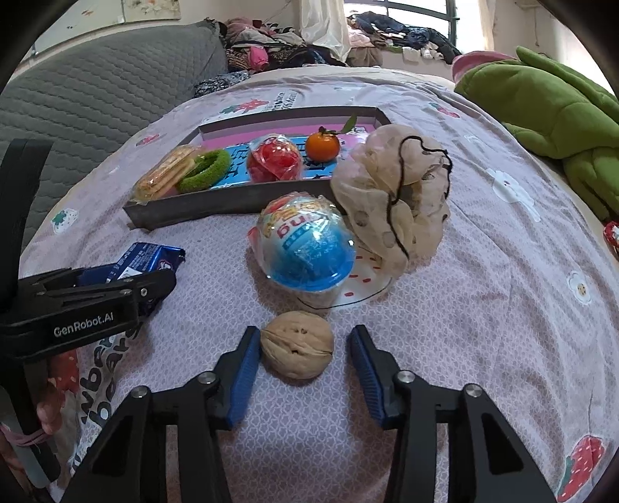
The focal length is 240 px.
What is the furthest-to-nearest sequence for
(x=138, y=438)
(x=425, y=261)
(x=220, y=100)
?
(x=220, y=100) > (x=425, y=261) > (x=138, y=438)

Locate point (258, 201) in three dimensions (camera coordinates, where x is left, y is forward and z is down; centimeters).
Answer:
(4.0, 18.7, -5.7)

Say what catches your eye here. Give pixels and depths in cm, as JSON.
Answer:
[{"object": "walnut", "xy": [297, 344], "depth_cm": 9.8}, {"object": "strawberry-print bed", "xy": [484, 310], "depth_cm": 11.8}]

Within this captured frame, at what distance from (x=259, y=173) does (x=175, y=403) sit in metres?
0.171

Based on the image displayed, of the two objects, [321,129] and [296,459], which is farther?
[321,129]

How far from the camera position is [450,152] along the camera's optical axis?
251mm

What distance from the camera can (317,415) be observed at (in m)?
0.094

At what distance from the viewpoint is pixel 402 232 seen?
11.5 centimetres

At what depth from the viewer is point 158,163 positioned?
21.1cm

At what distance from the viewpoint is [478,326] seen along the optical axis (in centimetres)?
11.3

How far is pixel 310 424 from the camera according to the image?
0.092 metres

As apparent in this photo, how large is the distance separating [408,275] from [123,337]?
0.204 metres

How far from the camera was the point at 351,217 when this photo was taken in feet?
0.387

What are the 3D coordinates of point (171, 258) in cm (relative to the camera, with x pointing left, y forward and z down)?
(10.3, 15.9, -1.0)

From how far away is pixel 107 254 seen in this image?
187 millimetres

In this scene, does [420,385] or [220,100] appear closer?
[420,385]

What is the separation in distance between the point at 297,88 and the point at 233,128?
13.27 inches

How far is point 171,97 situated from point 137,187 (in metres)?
1.018
